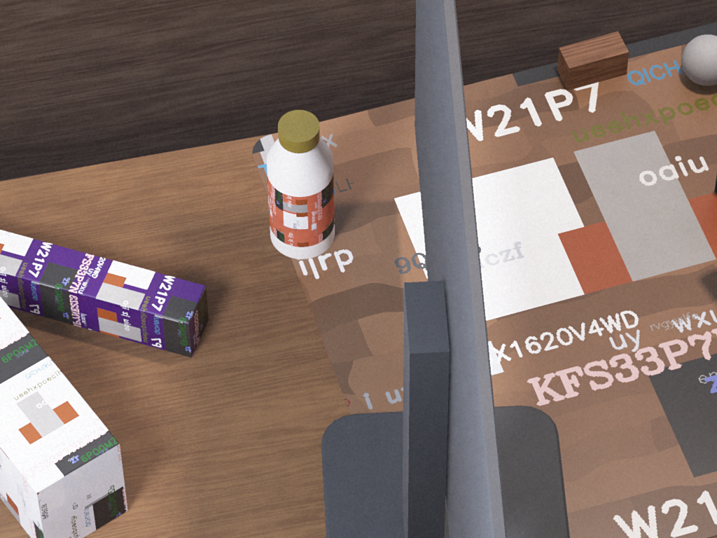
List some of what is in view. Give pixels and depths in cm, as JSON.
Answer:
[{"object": "bottle", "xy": [300, 188], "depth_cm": 232.1}]

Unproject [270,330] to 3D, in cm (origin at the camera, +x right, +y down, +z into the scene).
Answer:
(-6.5, 4.5, 235.4)

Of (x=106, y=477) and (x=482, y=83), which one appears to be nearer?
(x=106, y=477)

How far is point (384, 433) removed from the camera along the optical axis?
2287 millimetres

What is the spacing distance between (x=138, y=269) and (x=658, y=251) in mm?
390

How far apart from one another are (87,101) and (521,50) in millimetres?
405

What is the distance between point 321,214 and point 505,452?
0.230 m

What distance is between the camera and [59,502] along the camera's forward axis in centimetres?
219.5

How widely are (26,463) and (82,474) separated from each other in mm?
40

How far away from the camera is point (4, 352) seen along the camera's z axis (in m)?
2.236

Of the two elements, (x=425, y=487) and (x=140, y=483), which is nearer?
(x=425, y=487)

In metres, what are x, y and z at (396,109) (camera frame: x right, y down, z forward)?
(0.030, -0.123, 2.475)

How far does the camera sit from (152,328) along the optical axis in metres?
2.324

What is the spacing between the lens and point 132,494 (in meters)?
2.270

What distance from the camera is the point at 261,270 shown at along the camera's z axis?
2386 mm

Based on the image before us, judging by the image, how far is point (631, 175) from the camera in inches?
95.89

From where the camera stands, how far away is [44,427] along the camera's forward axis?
219.9 cm
